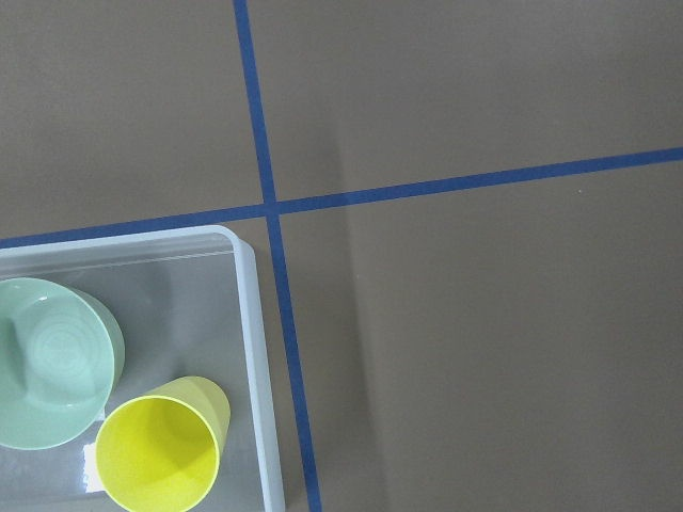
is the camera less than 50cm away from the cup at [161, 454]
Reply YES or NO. YES
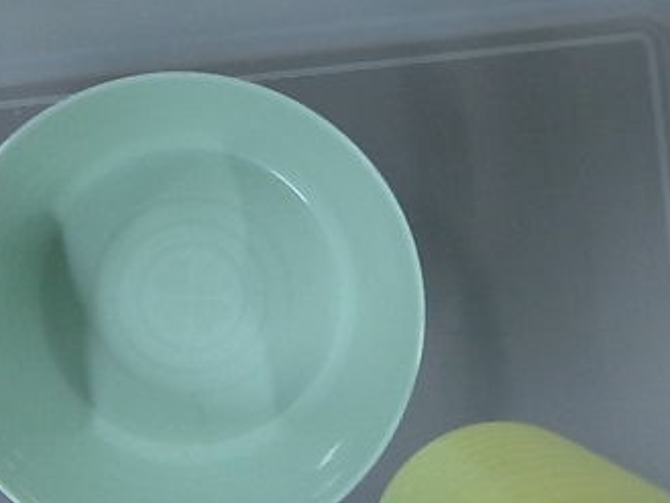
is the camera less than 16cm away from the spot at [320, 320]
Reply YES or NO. NO
